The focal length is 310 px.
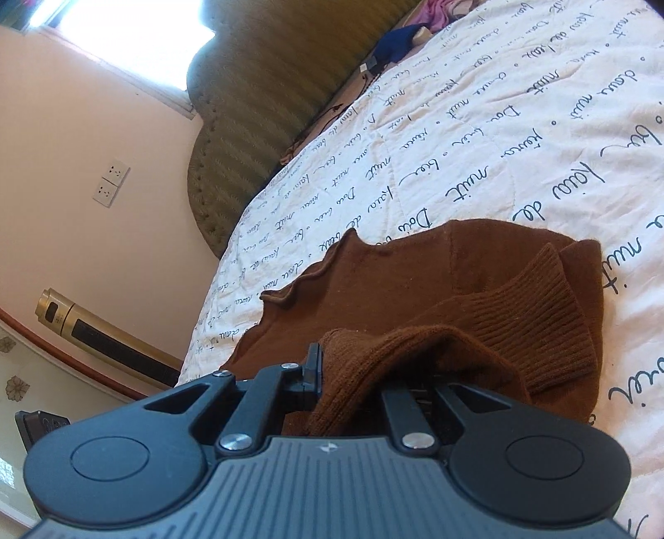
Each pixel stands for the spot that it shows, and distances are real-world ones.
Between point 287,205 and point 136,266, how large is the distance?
31.43 inches

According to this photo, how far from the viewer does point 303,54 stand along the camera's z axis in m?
0.99

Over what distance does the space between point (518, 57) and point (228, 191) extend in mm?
990

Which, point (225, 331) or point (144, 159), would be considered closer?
point (225, 331)

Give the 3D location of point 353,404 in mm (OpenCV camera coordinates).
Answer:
(8, 36, 84)

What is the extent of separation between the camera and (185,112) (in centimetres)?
95.4

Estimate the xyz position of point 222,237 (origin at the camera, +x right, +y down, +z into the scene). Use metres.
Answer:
(-0.378, -0.148, 1.076)

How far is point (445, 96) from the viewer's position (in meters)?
0.32

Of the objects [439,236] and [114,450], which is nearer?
[114,450]

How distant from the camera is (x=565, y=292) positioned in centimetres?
10.8

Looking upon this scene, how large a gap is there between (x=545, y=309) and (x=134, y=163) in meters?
1.22

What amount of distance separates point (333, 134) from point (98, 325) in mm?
929

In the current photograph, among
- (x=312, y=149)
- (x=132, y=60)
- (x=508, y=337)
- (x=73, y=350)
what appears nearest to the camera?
(x=508, y=337)

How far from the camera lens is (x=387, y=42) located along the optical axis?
750mm

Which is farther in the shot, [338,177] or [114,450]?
[338,177]

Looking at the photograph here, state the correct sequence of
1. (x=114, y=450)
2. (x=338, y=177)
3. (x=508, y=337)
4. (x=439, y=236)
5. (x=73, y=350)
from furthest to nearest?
(x=73, y=350), (x=338, y=177), (x=439, y=236), (x=508, y=337), (x=114, y=450)

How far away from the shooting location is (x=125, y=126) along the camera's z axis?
87.3 centimetres

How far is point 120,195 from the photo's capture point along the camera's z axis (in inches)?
36.57

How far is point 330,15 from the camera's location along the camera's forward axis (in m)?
0.97

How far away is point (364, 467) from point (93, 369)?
4.670 feet

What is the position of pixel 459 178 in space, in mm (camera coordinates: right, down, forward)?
(116, -87, 244)

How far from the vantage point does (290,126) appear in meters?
1.06

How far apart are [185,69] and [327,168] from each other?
0.94 meters
